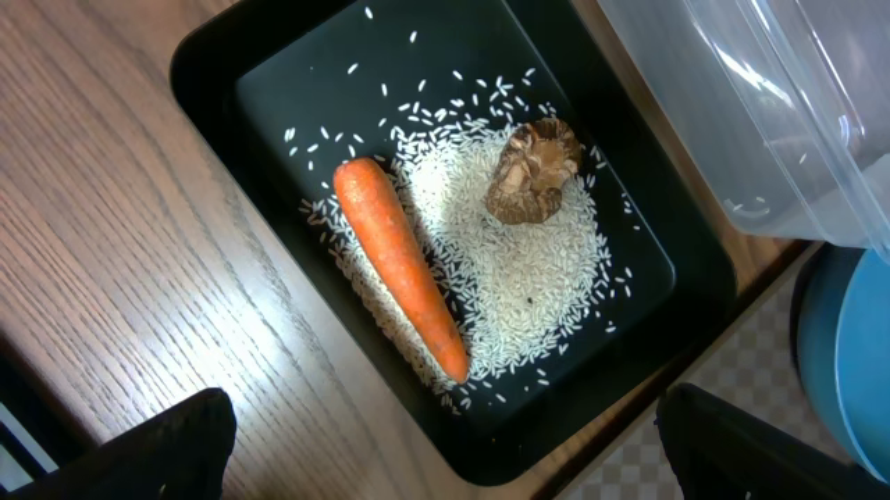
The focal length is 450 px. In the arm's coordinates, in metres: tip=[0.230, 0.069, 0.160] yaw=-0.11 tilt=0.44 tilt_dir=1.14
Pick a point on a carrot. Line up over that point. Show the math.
Carrot: pixel (366, 193)
Spot straight below the gripper: (406, 303)
Offset right in the image ≈ -0.020 m
Offset up in the image ≈ 0.057 m
Image right, in the arm's axes = (cos(yaw), sin(yaw)) = (cos(-0.11), sin(-0.11)) = (0.994, -0.110)
Image up, in the arm's axes = (-sin(yaw), cos(yaw)) = (0.110, 0.994)
Move = offset right * image right + offset up * image up = -0.020 * (0.994, -0.110) + 0.057 * (0.110, 0.994) = (-0.014, 0.059) m
Goal = tip + move = (0.230, 0.069) + (-0.014, 0.059) = (0.216, 0.128) m
Length of the move = sqrt((-0.014)^2 + 0.059^2) = 0.061 m
Already lined up (within 0.02 m)? 0.061 >= 0.02, so no
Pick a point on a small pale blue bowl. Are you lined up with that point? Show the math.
Small pale blue bowl: pixel (844, 306)
Spot straight below the gripper: (406, 303)
Offset right in the image ≈ 0.242 m
Offset up in the image ≈ -0.001 m
Image right, in the arm's axes = (cos(yaw), sin(yaw)) = (cos(-0.11), sin(-0.11)) = (0.994, -0.110)
Image up, in the arm's axes = (-sin(yaw), cos(yaw)) = (0.110, 0.994)
Move = offset right * image right + offset up * image up = 0.242 * (0.994, -0.110) + (-0.001) * (0.110, 0.994) = (0.240, -0.028) m
Goal = tip + move = (0.230, 0.069) + (0.240, -0.028) = (0.470, 0.041) m
Length of the move = sqrt(0.240^2 + (-0.028)^2) = 0.242 m
Lined up (within 0.02 m)? 0.242 >= 0.02, so no
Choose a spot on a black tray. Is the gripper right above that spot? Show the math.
Black tray: pixel (260, 81)
Spot straight below the gripper: (406, 303)
Offset right in the image ≈ -0.079 m
Offset up in the image ≈ 0.120 m
Image right, in the arm's axes = (cos(yaw), sin(yaw)) = (cos(-0.11), sin(-0.11)) = (0.994, -0.110)
Image up, in the arm's axes = (-sin(yaw), cos(yaw)) = (0.110, 0.994)
Move = offset right * image right + offset up * image up = -0.079 * (0.994, -0.110) + 0.120 * (0.110, 0.994) = (-0.065, 0.128) m
Goal = tip + move = (0.230, 0.069) + (-0.065, 0.128) = (0.165, 0.197) m
Length of the move = sqrt((-0.065)^2 + 0.128^2) = 0.144 m
Lined up (within 0.02 m)? 0.144 >= 0.02, so no
